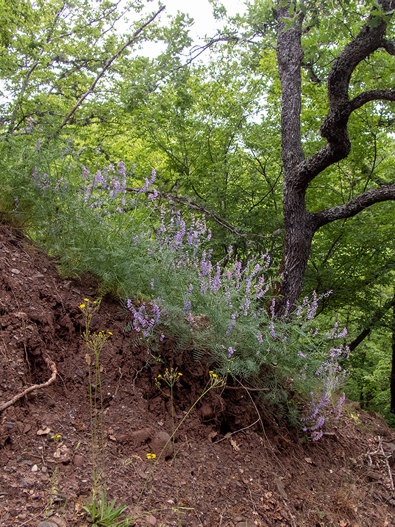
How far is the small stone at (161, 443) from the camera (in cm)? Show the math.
Opposite edges: (161, 431), (161, 458)
Physical size ≈ 18.9 cm
Size in the image = 458 − 431 = 27 px
Focal length ≈ 390 px
Depth = focal length × physical size ÷ size in the image = 390 × 18.9 ÷ 27 = 273.0 cm
